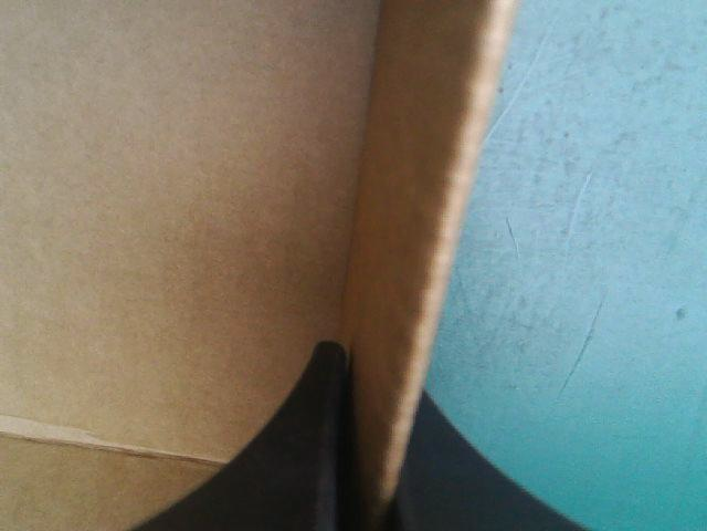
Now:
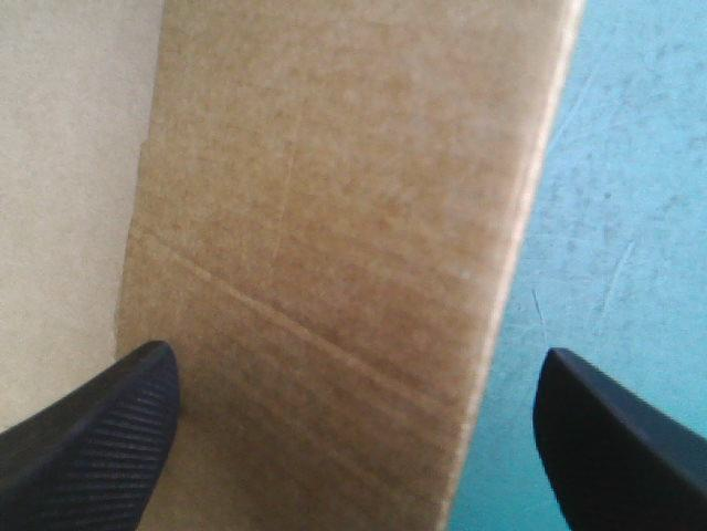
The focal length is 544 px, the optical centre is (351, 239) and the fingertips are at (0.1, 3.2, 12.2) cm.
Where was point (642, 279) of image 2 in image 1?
[600, 204]
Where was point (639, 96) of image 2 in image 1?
[588, 50]
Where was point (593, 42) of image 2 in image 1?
[546, 7]
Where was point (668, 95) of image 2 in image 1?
[613, 48]
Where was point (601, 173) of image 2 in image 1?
[559, 116]
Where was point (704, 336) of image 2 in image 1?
[658, 252]
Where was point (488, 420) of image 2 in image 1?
[473, 333]
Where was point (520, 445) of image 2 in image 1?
[502, 352]
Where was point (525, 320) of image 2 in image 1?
[501, 244]
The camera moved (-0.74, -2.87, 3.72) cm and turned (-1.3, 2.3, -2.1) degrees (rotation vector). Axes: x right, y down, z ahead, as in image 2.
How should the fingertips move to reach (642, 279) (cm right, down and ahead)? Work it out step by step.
Same point in image 1: (600, 204)
Lens distortion: small
With the camera's turn undone = (600, 204) rotated by (1.3, -2.3, 2.1) degrees = (576, 201)
Parallax in y = 201 − 279 = -78 px
Pixels from centre = 201 − 239 = -38 px
Depth = (focal length × move down − pixels from centre × move ahead) ÷ parallax = (544 × (-2.87) − (-38) × 3.72) ÷ (-78) = (-1561.28 − (-141.36)) ÷ (-78) = -1419.92 ÷ (-78) = 18.2 cm
Right of the camera = (x − centre x) × depth ÷ focal length = (642 − 351) × 18.2 ÷ 544 = 9.7 cm
Down from the camera = (y − centre y) × depth ÷ focal length = (279 − 239) × 18.2 ÷ 544 = 1.3 cm
From the fingertips = (right, down, depth) − fingertips = (9.7, 1.3, 18.2) − (0.1, 3.2, 12.2) = (9.6, -1.9, 6.0) cm
Would the fingertips close on that exact spot? no
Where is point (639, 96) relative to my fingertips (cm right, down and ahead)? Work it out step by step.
Same point in image 1: (588, 50)
Lens distortion: small
With the camera's turn undone = (588, 50) rotated by (1.3, -2.3, 2.1) degrees = (571, 48)
Parallax in x = 571 − 639 = -68 px
Pixels from centre = 571 − 351 = 220 px
Depth = (focal length × move right − pixels from centre × move ahead) ÷ parallax = (544 × (-0.74) − 220 × 3.72) ÷ (-68) = (-402.56 − 818.4) ÷ (-68) = -1220.96 ÷ (-68) = 18.0 cm
Right of the camera ≈ 9.4 cm
Down from the camera ≈ -4.6 cm
From the fingertips = (right, down, depth) − fingertips = (9.4, -4.6, 18.0) − (0.1, 3.2, 12.2) = (9.3, -7.8, 5.8) cm
Would the fingertips close on that exact spot? no
